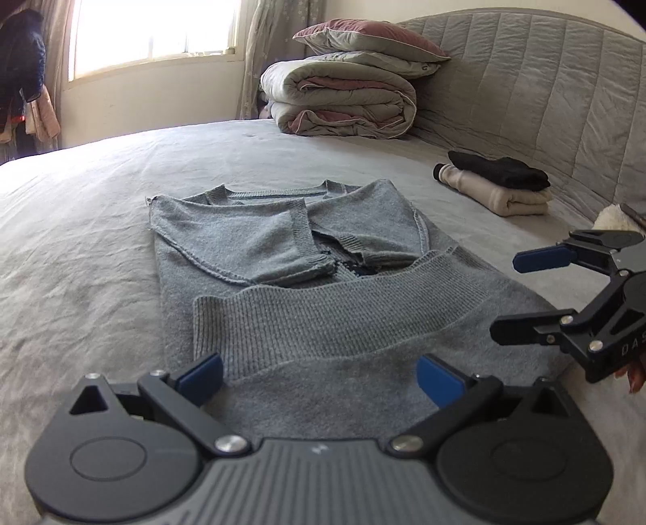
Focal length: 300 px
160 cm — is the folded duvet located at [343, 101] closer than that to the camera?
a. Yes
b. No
a.
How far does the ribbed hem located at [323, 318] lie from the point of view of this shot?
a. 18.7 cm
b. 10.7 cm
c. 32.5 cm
a.
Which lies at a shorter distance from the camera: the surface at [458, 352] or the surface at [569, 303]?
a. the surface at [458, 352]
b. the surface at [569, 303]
a.
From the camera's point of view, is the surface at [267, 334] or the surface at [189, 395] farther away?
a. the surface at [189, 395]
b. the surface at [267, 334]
b.
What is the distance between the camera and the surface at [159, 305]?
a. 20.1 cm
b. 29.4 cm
a.
